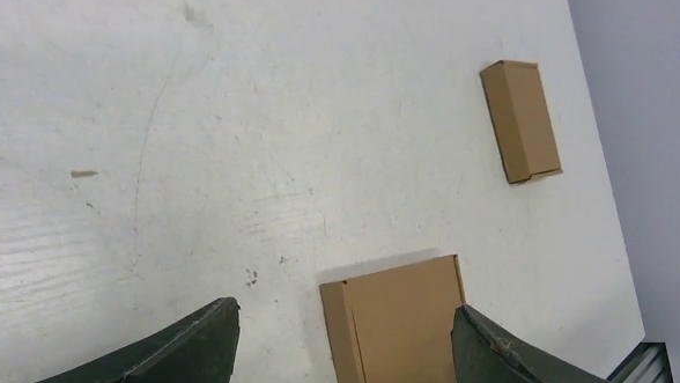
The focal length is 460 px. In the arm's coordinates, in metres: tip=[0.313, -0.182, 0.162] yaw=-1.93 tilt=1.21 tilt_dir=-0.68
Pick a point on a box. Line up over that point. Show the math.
Box: at (390, 317)
Spot straight below the gripper: (184, 328)
Offset right in the picture ≈ 0.139 m
Offset up in the picture ≈ 0.014 m
Picture right, in the arm's axes = (cos(yaw), sin(yaw)) = (cos(-1.93), sin(-1.93)) = (-0.352, -0.936)
Picture up, in the arm's axes = (-sin(yaw), cos(yaw)) = (0.936, -0.352)
Move = offset right × picture right + offset up × picture up = 0.139 × (-0.352, -0.936) + 0.014 × (0.936, -0.352) = (-0.036, -0.135) m
New position = tip + move = (0.313, -0.182) + (-0.036, -0.135) = (0.277, -0.317) m
Distance to move = √((-0.036)² + (-0.135)²) = 0.140 m
Lined up before the move (within 0.02 m)? 0.140 ≥ 0.02, so no
